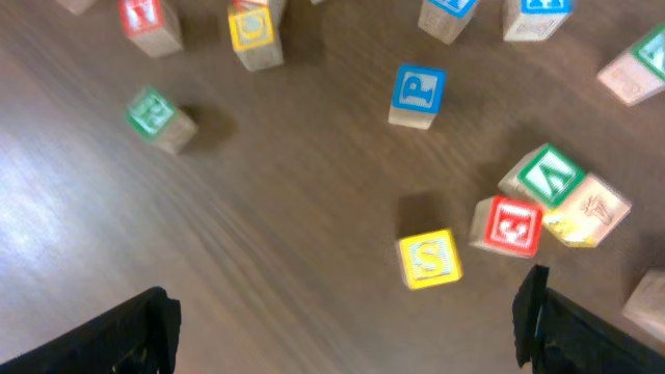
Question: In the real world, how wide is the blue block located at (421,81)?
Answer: I'd estimate 3.0cm.

